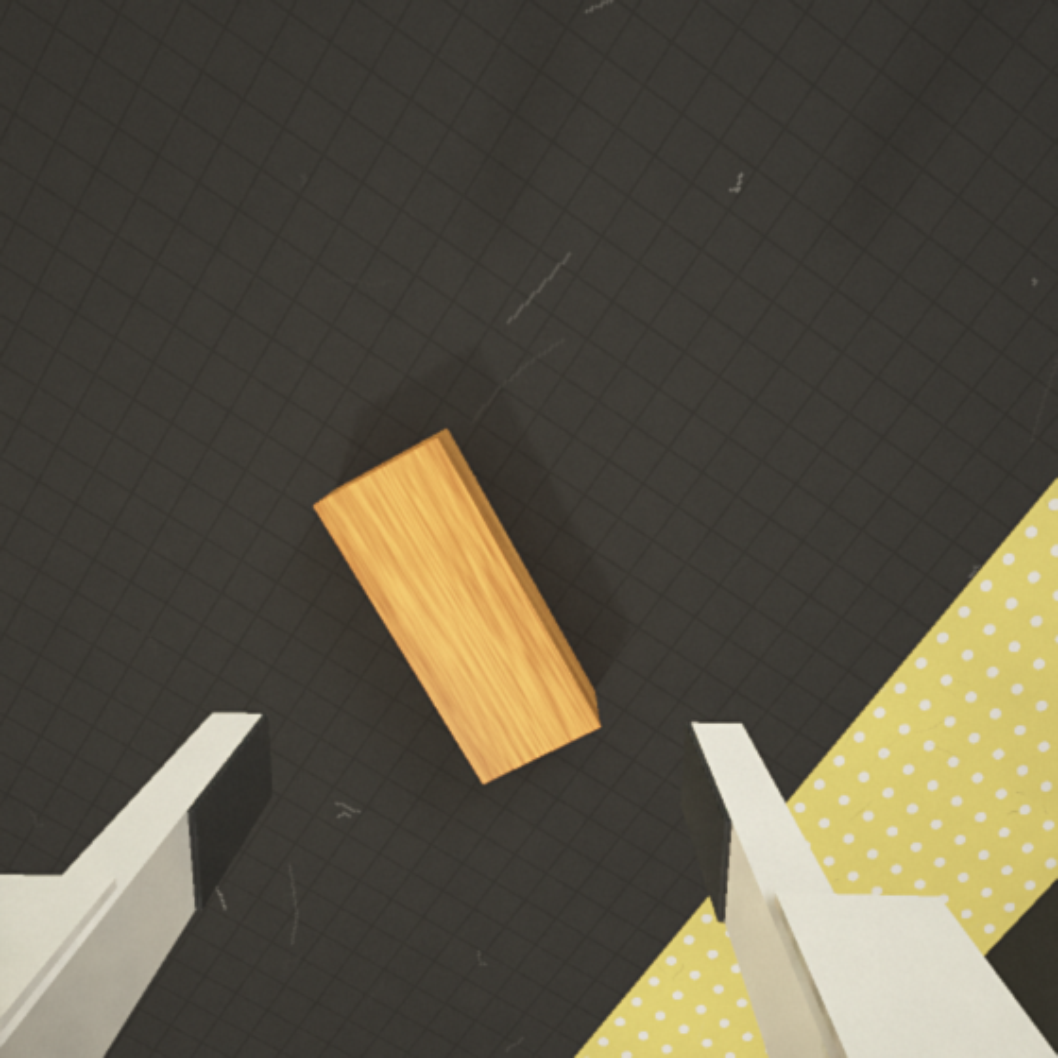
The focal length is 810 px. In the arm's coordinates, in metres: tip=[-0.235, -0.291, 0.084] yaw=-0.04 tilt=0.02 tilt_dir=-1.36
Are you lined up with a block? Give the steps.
Block: pixel (461, 607)
Going straight down, the gripper lands at: (497, 614)
Offset right in the image ≈ -0.010 m
Offset up in the image ≈ 0.002 m
Image right, in the arm's axes = (cos(yaw), sin(yaw)) = (cos(-0.04), sin(-0.04)) = (0.999, -0.040)
Image up, in the arm's axes = (-sin(yaw), cos(yaw)) = (0.040, 0.999)
Move = offset right × image right + offset up × image up = -0.010 × (0.999, -0.040) + 0.002 × (0.040, 0.999) = (-0.010, 0.002) m
Target = tip + move = (-0.235, -0.291) + (-0.010, 0.002) = (-0.245, -0.289) m
Length of the move = √((-0.010)² + 0.002²) = 0.010 m
Lined up (within 0.02 m)? 0.010 < 0.02, so yes
